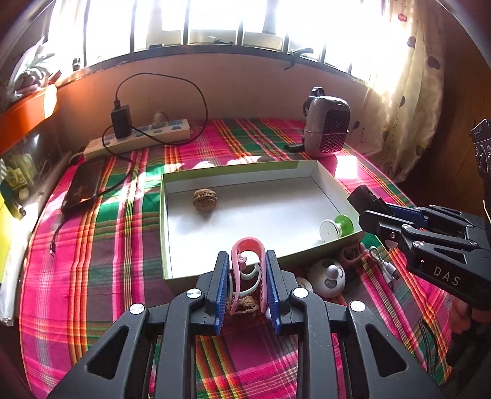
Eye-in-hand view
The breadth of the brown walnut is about 0.028 meters.
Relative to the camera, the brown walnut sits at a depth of 0.220 meters.
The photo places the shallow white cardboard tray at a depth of 0.238 meters.
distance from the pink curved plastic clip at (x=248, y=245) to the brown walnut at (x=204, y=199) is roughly 0.119 meters
